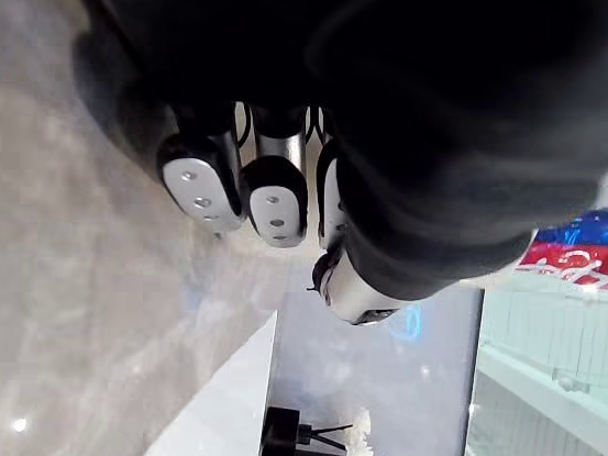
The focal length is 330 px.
Query: Of the point at (244,169) and the point at (31,54), which has the smaller depth?
Result: The point at (31,54) is the nearer one.
Query: Of the point at (454,278) and the point at (148,230), which has the smaller depth?
Result: The point at (454,278) is the nearer one.
Query: Give the depth of the point at (284,204) relative to the camera. Measure in cm. Roughly is fine.
Result: The point at (284,204) sits about 10 cm away.
Query: Work out how far the point at (53,447) is from the camera's viewpoint. Measure in cm. Roughly is fine.
Result: Approximately 8 cm.
Query: is the point at (209,195) further away than 20 cm from cam
Result: no
Query: How far from the point at (31,54) is the point at (284,204), in cm? Roughly is fine.
Result: My estimate is 6 cm.
